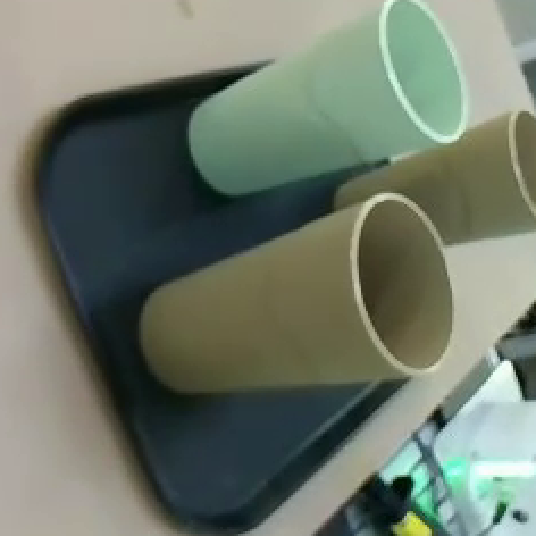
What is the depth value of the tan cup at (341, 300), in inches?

13.8 inches

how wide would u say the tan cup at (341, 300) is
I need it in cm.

7.0 centimeters

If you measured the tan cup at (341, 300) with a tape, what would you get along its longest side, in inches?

6.5 inches

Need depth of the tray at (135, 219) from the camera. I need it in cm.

45.7 centimeters

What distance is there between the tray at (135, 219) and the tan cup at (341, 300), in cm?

16.8 centimeters

